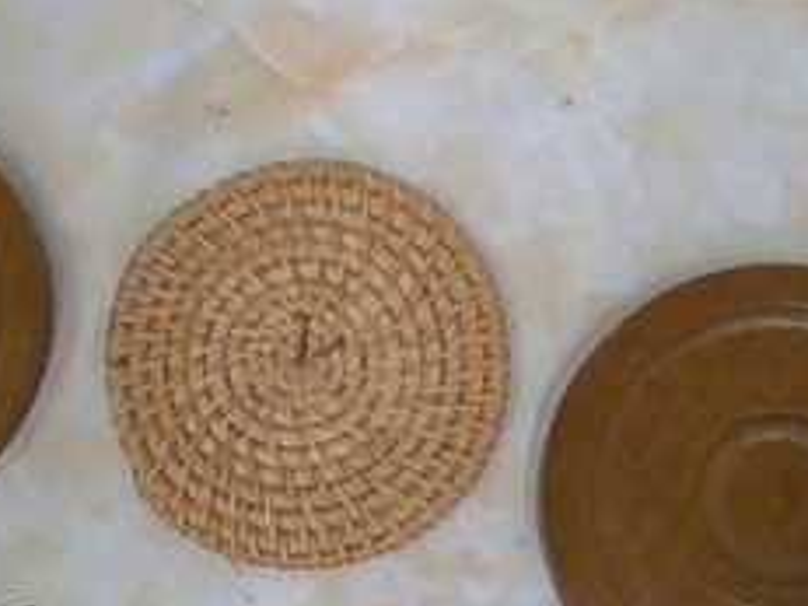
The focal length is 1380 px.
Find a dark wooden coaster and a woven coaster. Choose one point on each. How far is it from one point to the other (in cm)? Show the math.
Dark wooden coaster: at (788, 513), depth ≈ 31.7 cm
Woven coaster: at (306, 327), depth ≈ 33.1 cm
Gap in the image plane ≈ 12.0 cm
Depth gap = 33.1 - 31.7 = 1.4 cm
Straight-line distance = √(gap in the image plane² + depth gap²) = √(12.0² + 1.4²) = 12.1 cm
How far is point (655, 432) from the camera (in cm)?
31.8
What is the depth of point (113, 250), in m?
0.343
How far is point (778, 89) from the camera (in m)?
0.335
